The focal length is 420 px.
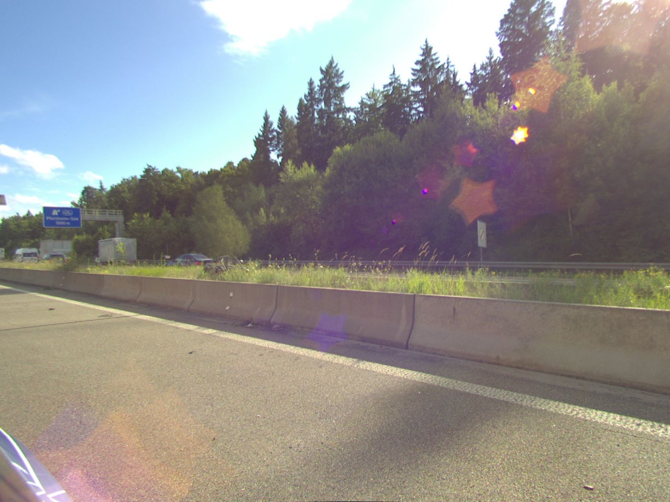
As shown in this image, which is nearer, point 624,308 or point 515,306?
point 624,308

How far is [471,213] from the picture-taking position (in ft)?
104

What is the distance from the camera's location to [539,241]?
1029 inches

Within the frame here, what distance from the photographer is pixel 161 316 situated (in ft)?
35.2

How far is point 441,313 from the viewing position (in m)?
6.20

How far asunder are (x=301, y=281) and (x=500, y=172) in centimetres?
2204

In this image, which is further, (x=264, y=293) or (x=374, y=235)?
(x=374, y=235)

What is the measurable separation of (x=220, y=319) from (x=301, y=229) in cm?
3029

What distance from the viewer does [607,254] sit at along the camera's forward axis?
23.1 m

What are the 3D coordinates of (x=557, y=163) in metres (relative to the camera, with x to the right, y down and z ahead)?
(12.99, -4.96, 23.85)

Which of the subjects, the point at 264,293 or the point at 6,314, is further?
the point at 6,314

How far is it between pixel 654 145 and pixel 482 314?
73.3 ft

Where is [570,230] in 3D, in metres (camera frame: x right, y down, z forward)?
(13.73, -1.18, 23.78)

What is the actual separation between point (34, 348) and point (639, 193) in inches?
1001

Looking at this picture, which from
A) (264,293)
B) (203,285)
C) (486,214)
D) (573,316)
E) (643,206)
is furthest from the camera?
(486,214)

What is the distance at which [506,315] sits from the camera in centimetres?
551

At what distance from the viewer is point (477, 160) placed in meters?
27.3

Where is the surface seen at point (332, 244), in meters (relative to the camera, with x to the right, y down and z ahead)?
(-0.22, -0.57, 40.67)

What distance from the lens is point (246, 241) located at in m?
12.8

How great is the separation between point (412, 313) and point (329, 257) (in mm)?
32353

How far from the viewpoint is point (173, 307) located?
39.0 feet

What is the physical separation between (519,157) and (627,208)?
6938 millimetres

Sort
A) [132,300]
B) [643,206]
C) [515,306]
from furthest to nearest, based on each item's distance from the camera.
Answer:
[643,206]
[132,300]
[515,306]
